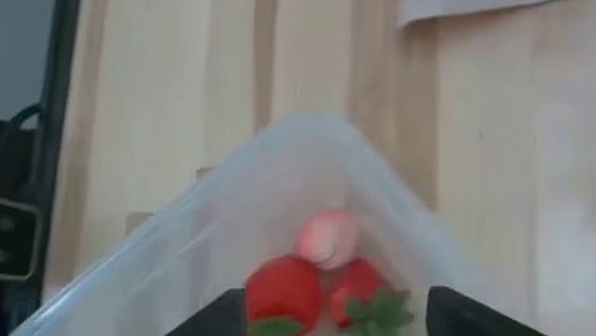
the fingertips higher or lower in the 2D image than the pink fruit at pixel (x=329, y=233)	lower
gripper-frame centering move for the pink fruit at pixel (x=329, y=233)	0.006 m to the right, 0.027 m down
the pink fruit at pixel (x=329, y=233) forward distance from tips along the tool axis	0.111 m
